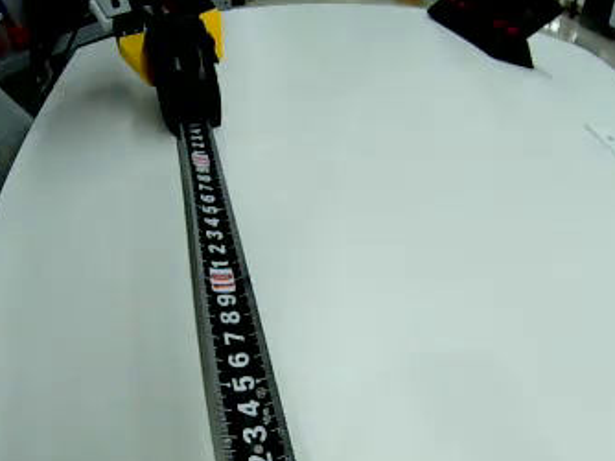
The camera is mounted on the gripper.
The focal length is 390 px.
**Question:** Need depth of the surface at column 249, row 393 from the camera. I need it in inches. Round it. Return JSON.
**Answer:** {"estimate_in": 5}

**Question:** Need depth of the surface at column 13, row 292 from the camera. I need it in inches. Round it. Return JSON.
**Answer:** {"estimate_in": 7}

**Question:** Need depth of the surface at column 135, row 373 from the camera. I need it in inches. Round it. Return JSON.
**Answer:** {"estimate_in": 6}

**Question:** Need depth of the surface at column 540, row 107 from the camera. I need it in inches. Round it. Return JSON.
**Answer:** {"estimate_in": 14}

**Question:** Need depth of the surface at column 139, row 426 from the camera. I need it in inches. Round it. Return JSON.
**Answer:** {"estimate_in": 5}

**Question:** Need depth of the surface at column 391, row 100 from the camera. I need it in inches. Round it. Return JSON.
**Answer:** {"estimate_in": 13}

